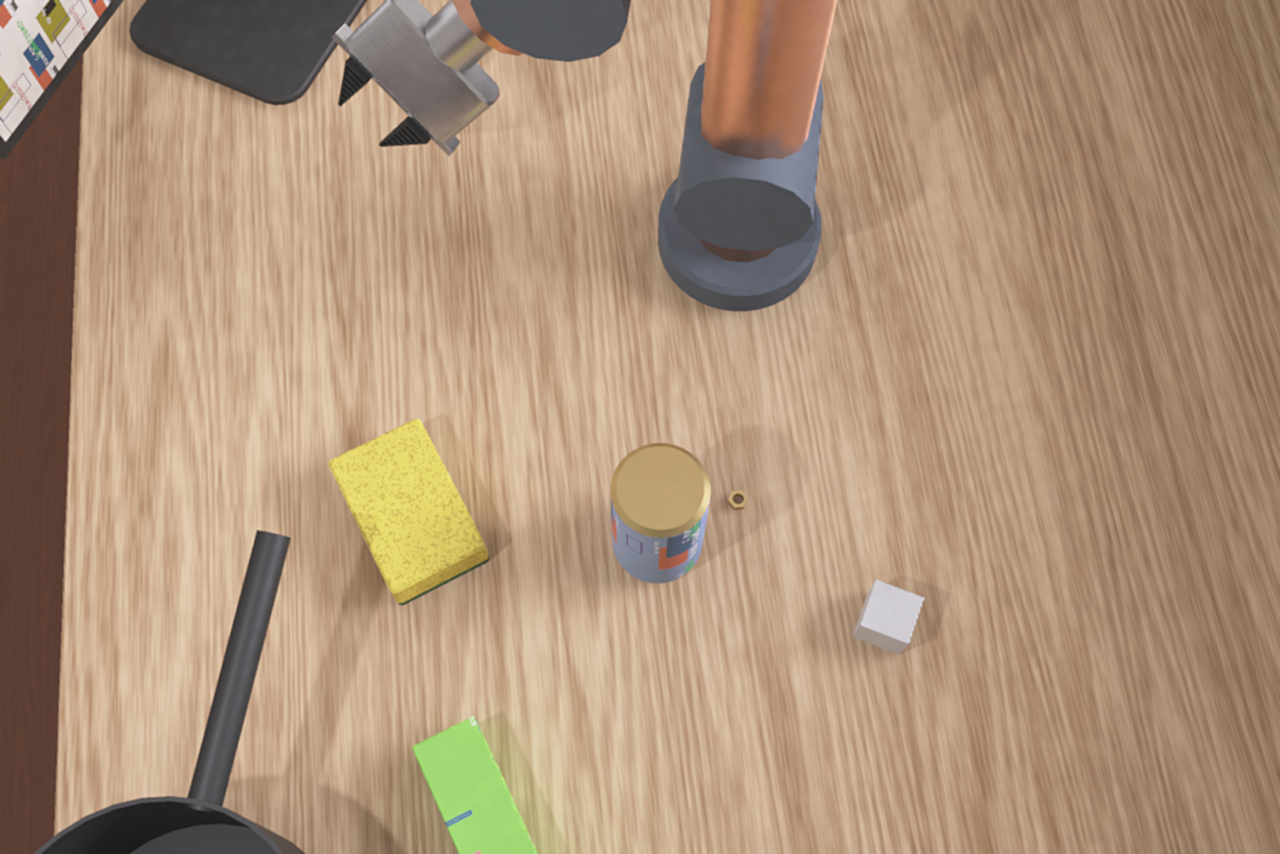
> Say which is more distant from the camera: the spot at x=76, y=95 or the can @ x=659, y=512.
The spot at x=76, y=95
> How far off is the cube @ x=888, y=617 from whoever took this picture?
~37.2 inches
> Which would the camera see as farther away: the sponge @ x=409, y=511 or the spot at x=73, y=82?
The spot at x=73, y=82
